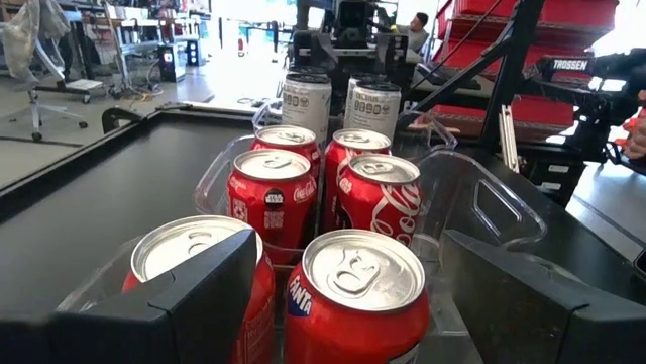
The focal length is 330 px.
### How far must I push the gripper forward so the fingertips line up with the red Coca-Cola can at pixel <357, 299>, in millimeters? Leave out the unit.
7

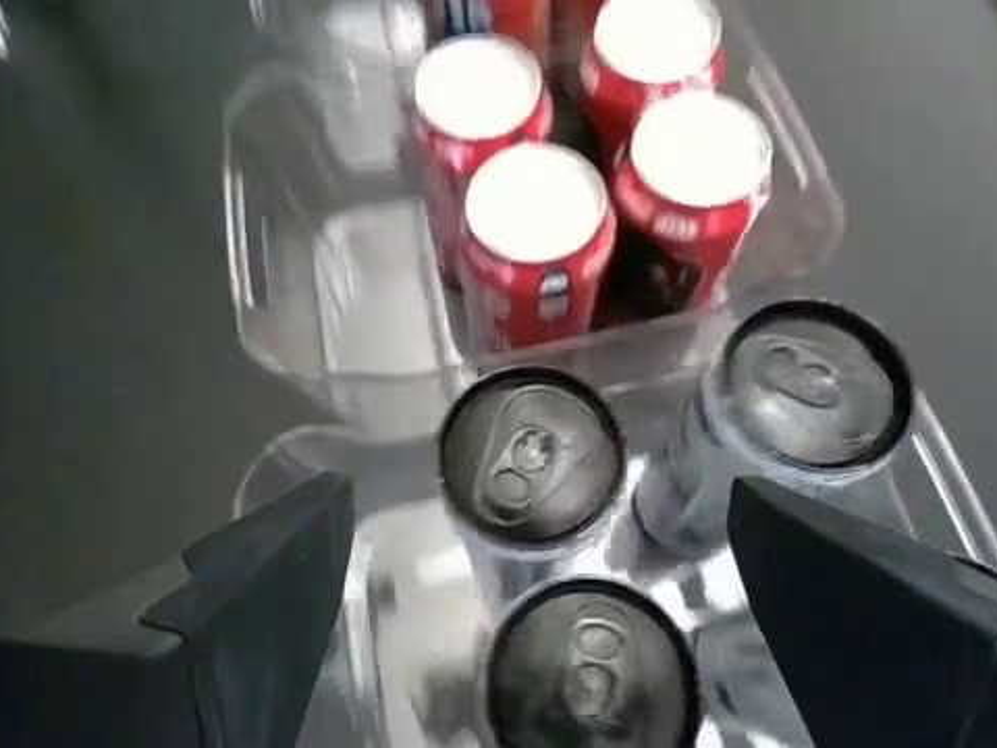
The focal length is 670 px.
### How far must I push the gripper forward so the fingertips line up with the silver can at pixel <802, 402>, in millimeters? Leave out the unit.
78

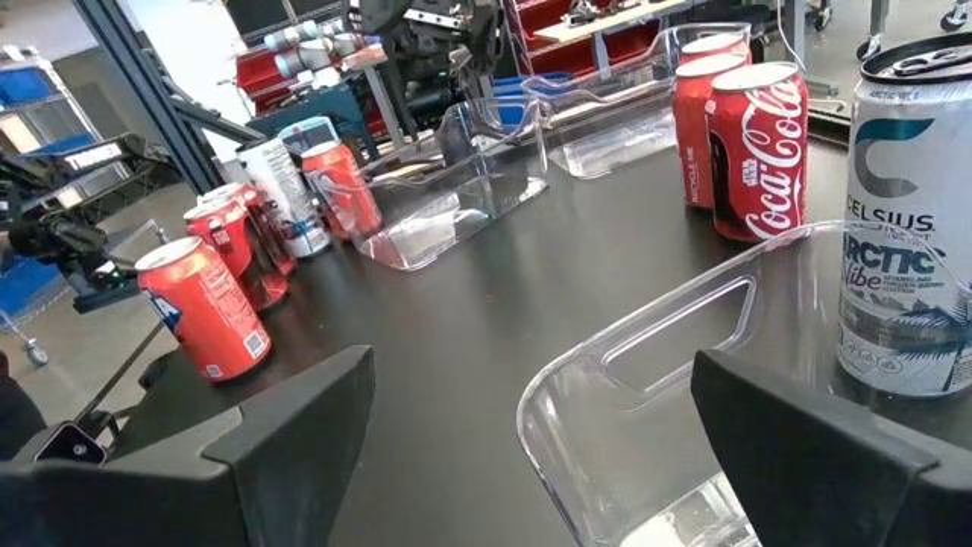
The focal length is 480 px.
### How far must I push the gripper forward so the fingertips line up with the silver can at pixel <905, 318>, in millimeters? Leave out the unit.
101

